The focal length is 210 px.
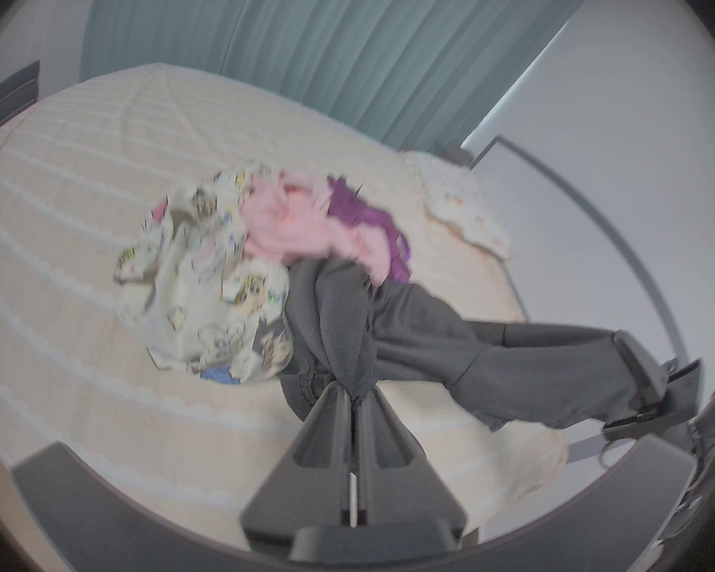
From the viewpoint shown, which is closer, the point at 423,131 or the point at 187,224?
the point at 187,224

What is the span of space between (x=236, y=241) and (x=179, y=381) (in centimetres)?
15.0

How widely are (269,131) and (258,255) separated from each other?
0.526m

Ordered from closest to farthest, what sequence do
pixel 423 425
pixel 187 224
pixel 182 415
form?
pixel 182 415 → pixel 187 224 → pixel 423 425

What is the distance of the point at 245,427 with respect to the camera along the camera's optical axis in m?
0.168

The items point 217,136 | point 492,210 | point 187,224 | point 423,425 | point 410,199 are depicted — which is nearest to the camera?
point 187,224

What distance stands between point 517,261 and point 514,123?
881 mm

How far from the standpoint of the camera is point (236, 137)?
39.9 centimetres

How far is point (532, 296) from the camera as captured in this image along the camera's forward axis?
2.126 ft

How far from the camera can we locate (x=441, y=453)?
0.250 m

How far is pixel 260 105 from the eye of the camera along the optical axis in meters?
0.586

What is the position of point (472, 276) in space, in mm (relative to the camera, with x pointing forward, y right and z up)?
(611, 355, 25)

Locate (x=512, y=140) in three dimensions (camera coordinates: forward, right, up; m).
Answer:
(0.868, 0.871, 0.798)

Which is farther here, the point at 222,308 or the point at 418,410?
the point at 418,410

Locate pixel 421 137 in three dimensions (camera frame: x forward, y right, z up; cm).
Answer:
(130.7, 47.4, 107.1)

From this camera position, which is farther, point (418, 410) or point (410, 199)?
point (410, 199)

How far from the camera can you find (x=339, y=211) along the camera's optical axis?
29.9 cm

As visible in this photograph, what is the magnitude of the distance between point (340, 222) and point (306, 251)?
0.323ft

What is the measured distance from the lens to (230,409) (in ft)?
0.558

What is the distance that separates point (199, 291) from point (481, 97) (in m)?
1.811

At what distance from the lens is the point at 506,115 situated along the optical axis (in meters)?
0.912

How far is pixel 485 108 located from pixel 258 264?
5.813ft

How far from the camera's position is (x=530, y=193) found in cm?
72.5
